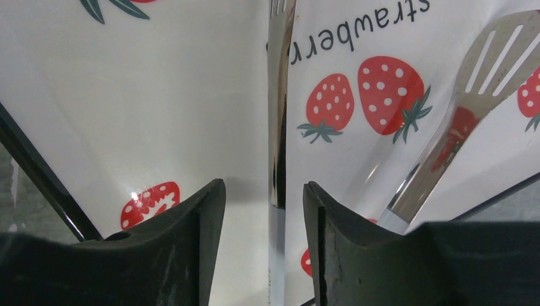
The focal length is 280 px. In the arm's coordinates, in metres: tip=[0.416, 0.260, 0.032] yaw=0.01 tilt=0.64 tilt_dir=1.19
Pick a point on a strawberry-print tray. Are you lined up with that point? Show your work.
Strawberry-print tray: at (377, 52)
Spot straight below the gripper: (255, 172)
Offset right in the picture ≈ 0.078 m
Offset up in the picture ≈ 0.071 m
Picture right, in the arm's axes = (cos(yaw), sin(yaw)) = (cos(0.01), sin(0.01)) = (1.000, 0.010)
Picture up, in the arm's axes = (-sin(yaw), cos(yaw)) = (-0.010, 1.000)
Move = offset right × picture right + offset up × picture up = 0.078 × (1.000, 0.010) + 0.071 × (-0.010, 1.000) = (0.077, 0.072) m
Target = tip + move = (0.416, 0.260) + (0.077, 0.072) = (0.493, 0.332) m
Length of the move = √(0.077² + 0.072²) = 0.105 m
Lined up (within 0.02 m)? 0.105 ≥ 0.02, so no
